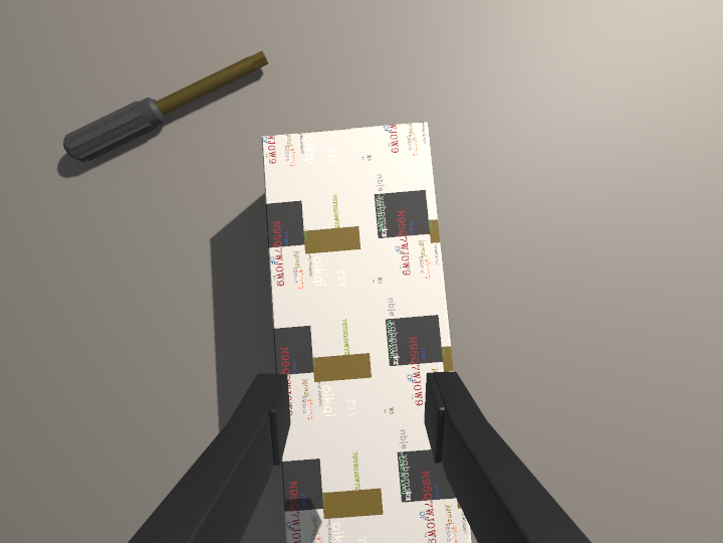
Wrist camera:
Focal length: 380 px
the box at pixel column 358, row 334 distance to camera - 0.190 m.
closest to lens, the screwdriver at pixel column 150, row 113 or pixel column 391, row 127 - Pixel column 391, row 127.
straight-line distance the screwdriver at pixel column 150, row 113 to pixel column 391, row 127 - 0.165 m.
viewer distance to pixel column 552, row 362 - 0.246 m.
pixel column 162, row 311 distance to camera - 0.253 m.
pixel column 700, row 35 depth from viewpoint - 0.264 m.
